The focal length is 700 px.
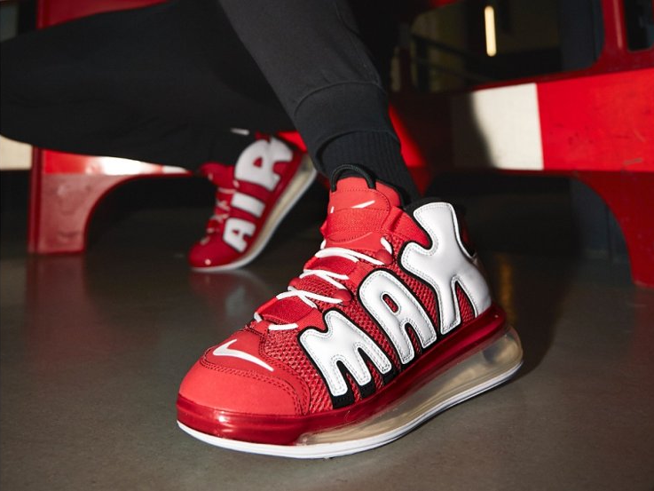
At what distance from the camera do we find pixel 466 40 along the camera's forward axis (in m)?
6.98

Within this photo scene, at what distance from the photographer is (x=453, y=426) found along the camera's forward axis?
61 centimetres

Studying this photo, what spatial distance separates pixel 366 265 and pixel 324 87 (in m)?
0.17

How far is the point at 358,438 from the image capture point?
1.81 feet

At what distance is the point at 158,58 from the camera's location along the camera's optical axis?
1266 millimetres

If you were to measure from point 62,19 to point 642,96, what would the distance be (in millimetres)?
1415

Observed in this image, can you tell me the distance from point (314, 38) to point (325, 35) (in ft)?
0.04

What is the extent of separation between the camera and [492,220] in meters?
2.51

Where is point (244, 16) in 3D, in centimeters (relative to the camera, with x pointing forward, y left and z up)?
(69, 8, 23)

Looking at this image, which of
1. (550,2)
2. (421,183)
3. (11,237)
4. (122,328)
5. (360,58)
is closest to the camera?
(360,58)

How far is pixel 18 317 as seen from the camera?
3.50 ft

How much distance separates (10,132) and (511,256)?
1.12 metres

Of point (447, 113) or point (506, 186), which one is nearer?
point (447, 113)

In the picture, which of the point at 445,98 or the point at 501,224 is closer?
the point at 445,98

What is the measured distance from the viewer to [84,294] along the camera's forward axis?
1247mm

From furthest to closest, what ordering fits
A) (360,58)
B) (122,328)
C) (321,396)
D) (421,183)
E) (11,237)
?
(11,237) → (421,183) → (122,328) → (360,58) → (321,396)

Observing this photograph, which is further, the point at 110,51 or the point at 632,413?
the point at 110,51

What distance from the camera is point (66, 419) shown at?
0.64 metres

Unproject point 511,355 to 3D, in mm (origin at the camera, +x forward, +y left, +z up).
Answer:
(710, -187, -112)

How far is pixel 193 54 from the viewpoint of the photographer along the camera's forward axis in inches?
47.7

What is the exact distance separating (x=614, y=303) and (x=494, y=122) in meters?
0.44

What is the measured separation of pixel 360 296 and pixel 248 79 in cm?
67

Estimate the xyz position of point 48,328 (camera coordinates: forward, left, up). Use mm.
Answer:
(991, 392, -117)
